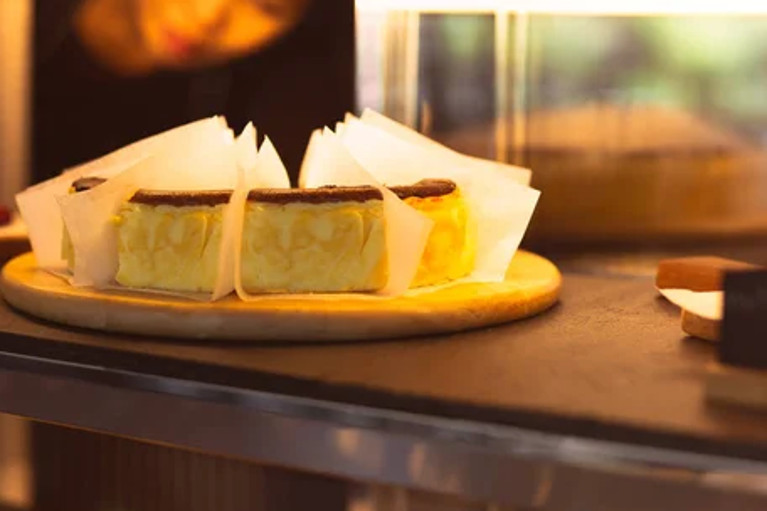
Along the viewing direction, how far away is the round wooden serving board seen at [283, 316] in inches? 39.9 inches.
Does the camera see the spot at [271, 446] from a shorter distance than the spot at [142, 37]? Yes.
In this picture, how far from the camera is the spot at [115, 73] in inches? 67.4 inches.
